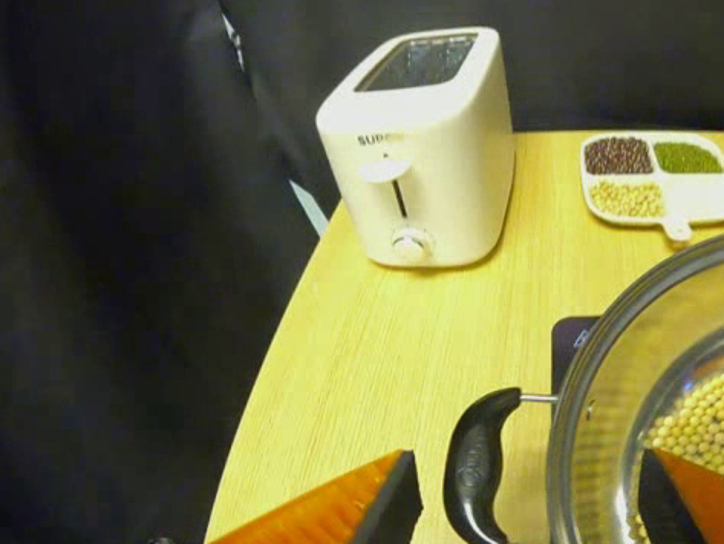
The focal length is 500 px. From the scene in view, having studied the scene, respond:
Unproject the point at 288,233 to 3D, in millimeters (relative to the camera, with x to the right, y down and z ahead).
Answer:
(-107, -60, 698)

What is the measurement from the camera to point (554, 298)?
33.9 centimetres

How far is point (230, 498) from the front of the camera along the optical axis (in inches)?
11.67

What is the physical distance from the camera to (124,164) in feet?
1.52

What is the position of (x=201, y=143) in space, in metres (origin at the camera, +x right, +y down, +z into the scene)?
(-0.201, -0.164, 0.547)

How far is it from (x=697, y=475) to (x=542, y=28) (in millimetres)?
477

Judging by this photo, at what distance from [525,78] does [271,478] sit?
0.49m

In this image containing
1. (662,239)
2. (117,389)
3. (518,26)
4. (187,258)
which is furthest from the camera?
(187,258)

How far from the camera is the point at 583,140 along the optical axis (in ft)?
1.57

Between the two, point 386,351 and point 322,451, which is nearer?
point 322,451

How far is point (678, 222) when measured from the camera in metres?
0.34

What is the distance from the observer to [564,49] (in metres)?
0.43

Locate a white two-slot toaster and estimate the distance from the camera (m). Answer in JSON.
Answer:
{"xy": [420, 146], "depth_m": 0.301}

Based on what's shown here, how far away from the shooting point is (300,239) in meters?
0.72

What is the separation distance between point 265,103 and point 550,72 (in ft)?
1.17

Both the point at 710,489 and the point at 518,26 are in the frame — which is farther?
the point at 518,26

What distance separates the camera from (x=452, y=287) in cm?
37.6

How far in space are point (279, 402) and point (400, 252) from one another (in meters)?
0.16

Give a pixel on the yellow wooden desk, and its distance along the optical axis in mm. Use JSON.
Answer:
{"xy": [403, 368], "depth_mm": 335}
